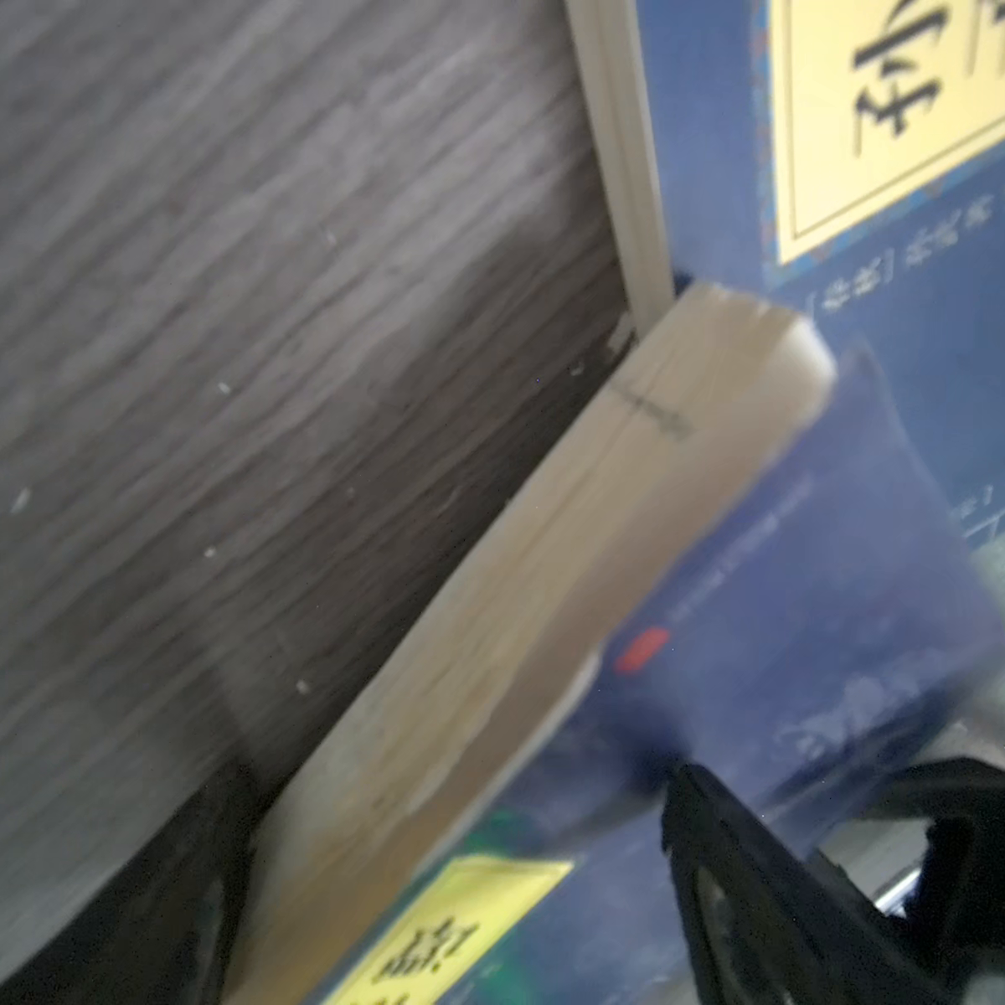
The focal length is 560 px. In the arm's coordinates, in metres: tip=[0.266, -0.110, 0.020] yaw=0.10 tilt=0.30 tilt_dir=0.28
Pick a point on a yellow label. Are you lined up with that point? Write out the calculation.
Yellow label: at (903, 81)
Going straight down, the gripper lands at: (453, 805)
Error right in the image ≈ 0.057 m
Error up in the image ≈ 0.099 m
Image right, in the arm's axes = (cos(yaw), sin(yaw)) = (cos(0.10), sin(0.10)) = (0.995, 0.100)
Image up, in the arm's axes = (-sin(yaw), cos(yaw)) = (-0.100, 0.995)
Move = error right * image right + error up * image up = 0.057 * (0.995, 0.100) + 0.099 * (-0.100, 0.995) = (0.047, 0.104) m
New position = tip + move = (0.266, -0.110) + (0.047, 0.104) = (0.313, -0.006) m
Length of the move = sqrt(0.047^2 + 0.104^2) = 0.114 m
Lined up (within 0.02 m)? 0.114 >= 0.02, so no
